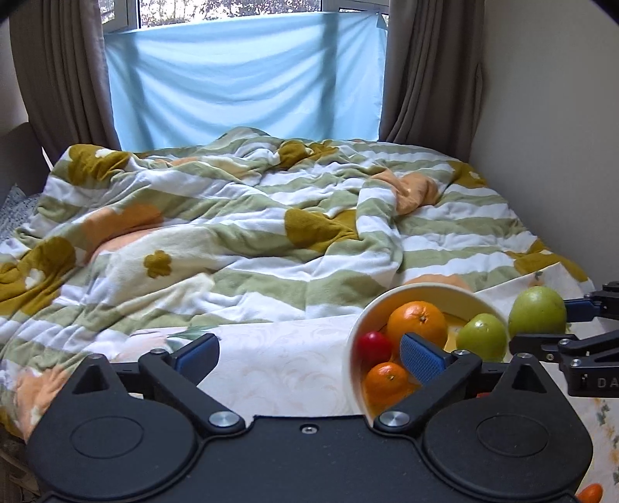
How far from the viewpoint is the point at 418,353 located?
0.115 meters

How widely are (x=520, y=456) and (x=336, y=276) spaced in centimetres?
45.9

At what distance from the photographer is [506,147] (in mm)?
878

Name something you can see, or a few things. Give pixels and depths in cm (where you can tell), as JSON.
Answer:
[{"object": "smaller green fruit", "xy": [482, 336], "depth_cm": 21.9}, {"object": "plain wall", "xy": [549, 115]}, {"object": "window", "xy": [232, 9]}]

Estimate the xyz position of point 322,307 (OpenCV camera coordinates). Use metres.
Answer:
(0.021, 0.062, 0.473)

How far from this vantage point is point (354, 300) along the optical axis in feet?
1.555

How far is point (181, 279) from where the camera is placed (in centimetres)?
56.2

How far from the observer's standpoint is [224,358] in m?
0.259

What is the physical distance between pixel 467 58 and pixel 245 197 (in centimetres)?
112.4

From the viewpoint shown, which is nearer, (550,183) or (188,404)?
(188,404)

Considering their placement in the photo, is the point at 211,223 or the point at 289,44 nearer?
the point at 211,223

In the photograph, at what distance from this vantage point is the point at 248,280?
567 millimetres

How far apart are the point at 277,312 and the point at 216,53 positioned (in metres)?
1.157

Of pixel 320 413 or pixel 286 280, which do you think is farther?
pixel 286 280

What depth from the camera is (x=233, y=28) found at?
0.868 metres

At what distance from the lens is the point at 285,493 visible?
4.0cm

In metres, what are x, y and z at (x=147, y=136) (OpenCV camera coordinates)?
(-0.787, -0.651, 1.132)

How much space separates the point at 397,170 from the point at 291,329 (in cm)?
81.7
